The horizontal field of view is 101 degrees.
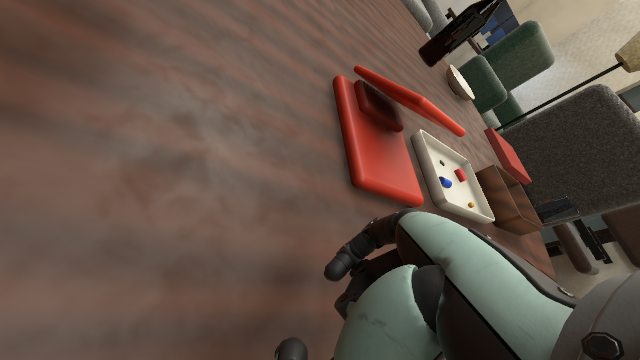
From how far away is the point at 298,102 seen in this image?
0.906 feet

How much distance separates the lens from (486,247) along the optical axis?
7.2cm

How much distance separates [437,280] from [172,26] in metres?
0.25

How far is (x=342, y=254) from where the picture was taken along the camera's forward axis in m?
0.15

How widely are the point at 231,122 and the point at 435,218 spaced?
165 mm

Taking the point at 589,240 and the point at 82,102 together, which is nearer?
the point at 82,102

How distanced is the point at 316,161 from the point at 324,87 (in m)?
0.12

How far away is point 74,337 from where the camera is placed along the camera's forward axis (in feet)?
0.34

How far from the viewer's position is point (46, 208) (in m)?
0.12

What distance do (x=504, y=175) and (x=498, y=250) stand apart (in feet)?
2.08

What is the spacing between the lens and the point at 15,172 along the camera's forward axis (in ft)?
0.38

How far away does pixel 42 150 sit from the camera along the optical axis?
12.4 centimetres

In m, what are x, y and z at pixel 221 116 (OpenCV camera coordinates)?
(-0.074, -0.048, 0.202)

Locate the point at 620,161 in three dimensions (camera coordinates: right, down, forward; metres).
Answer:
(1.108, -0.068, 0.985)

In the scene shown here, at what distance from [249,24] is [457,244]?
29.8 cm

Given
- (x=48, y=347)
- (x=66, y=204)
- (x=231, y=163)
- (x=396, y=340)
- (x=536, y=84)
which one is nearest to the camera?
(x=396, y=340)

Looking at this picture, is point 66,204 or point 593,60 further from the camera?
point 593,60

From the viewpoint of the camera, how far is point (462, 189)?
0.49m

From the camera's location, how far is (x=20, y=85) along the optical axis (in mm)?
129

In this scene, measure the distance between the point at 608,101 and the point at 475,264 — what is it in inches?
59.51

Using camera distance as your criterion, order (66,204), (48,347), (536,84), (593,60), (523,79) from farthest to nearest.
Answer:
(536,84), (593,60), (523,79), (66,204), (48,347)

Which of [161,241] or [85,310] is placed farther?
[161,241]

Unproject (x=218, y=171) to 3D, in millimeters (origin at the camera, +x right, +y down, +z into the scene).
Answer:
(-68, -6, 179)
